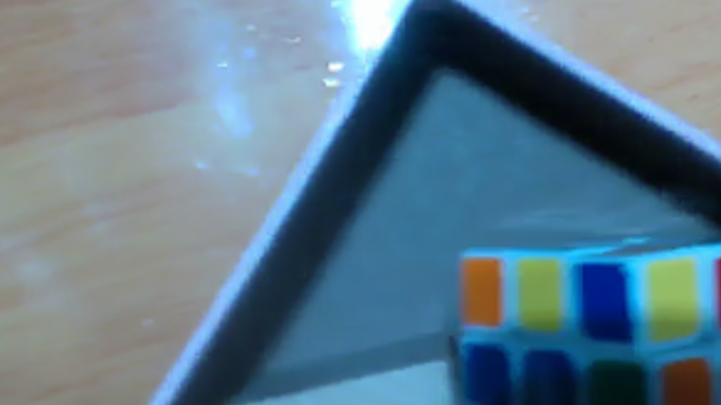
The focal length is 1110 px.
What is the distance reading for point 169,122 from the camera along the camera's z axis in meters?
0.290

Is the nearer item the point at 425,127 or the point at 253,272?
the point at 253,272

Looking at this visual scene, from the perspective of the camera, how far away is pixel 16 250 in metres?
0.293

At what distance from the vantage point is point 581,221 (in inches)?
11.00

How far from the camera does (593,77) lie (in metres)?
0.210

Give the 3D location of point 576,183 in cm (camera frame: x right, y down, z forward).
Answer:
(5.5, -0.5, 27.9)

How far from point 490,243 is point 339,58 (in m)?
0.061

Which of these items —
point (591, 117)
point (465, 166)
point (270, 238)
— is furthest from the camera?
point (465, 166)

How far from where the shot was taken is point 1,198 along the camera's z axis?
0.293 m

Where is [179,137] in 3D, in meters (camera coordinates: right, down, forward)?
(-0.046, -0.017, 0.290)

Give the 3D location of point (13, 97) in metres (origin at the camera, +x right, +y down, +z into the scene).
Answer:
(-0.087, -0.027, 0.292)

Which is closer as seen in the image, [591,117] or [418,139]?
[591,117]

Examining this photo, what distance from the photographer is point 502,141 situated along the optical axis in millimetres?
280

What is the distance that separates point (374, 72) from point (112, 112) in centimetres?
9.7

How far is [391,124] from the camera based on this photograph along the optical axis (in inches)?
11.01

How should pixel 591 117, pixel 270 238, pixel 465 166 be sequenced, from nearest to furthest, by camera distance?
pixel 270 238 < pixel 591 117 < pixel 465 166

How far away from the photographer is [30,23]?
0.957ft

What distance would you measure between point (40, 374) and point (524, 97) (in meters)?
0.140

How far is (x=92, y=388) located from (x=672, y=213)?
0.153m

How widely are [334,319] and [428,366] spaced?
0.236 ft

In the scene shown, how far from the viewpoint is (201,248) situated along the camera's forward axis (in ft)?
0.950

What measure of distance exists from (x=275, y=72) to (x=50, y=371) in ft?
0.309

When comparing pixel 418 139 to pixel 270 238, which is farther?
pixel 418 139
